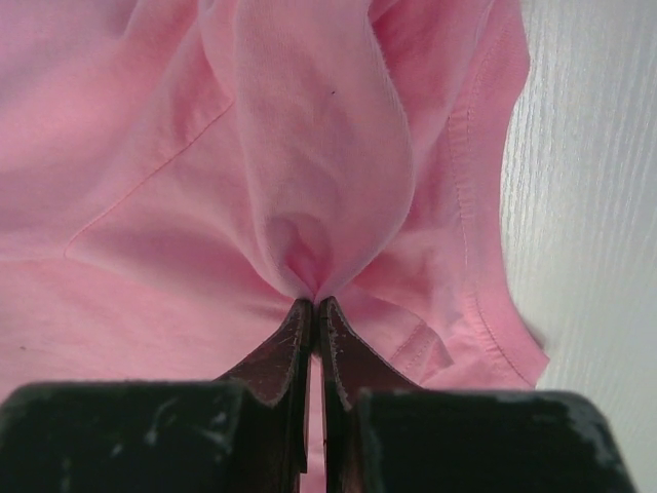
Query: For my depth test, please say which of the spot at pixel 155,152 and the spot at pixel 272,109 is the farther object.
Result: the spot at pixel 155,152
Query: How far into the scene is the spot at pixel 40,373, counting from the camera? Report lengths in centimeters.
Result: 31.3 centimetres
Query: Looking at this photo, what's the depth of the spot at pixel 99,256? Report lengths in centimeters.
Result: 21.5 centimetres
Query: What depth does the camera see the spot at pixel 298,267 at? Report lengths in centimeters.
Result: 15.0 centimetres
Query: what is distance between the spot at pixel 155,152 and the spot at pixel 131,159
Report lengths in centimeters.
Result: 1.4 centimetres
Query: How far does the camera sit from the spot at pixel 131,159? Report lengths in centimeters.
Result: 18.4 centimetres
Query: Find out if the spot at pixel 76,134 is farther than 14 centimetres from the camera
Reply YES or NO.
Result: YES
